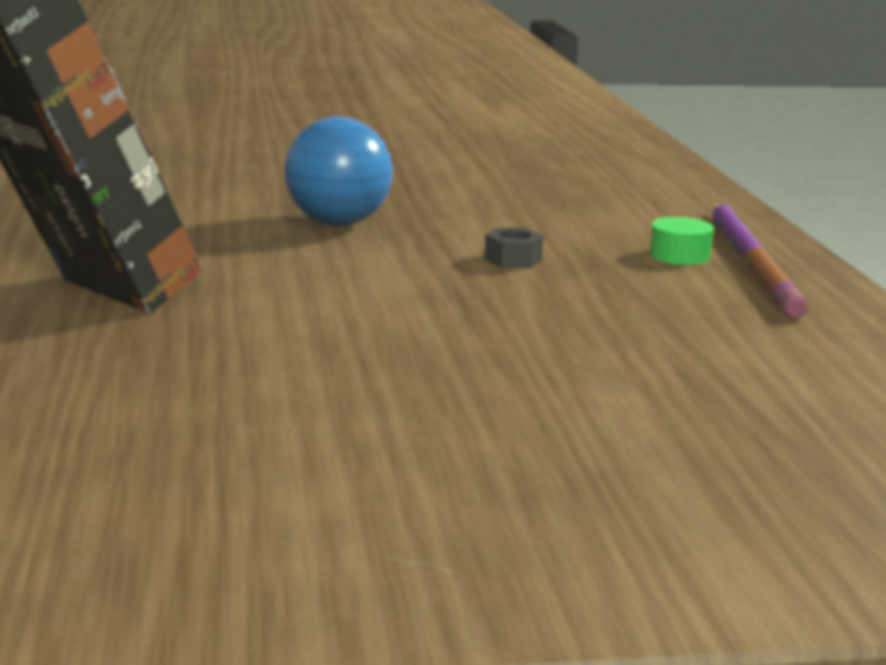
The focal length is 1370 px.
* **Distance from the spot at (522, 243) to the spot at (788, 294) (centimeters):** 9.8 cm
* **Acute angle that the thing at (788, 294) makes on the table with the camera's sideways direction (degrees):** 89 degrees
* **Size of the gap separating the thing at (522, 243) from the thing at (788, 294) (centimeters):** 7.7 cm
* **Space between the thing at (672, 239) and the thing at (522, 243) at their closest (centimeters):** 4.4 cm
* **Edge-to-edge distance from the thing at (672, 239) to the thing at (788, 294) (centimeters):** 1.1 cm
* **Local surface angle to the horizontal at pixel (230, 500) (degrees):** 0 degrees
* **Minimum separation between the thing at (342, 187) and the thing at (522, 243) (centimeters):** 4.9 cm
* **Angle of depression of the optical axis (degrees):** 20 degrees
